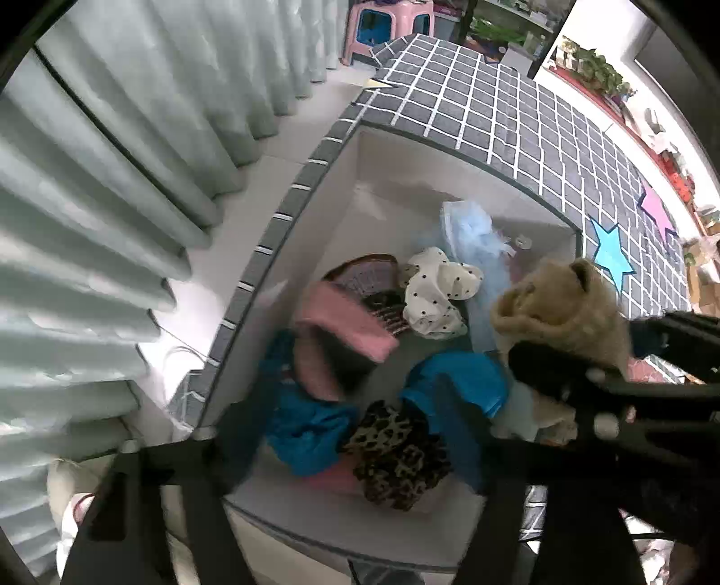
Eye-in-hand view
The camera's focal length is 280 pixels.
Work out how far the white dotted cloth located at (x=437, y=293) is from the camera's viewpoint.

0.185m from the camera.

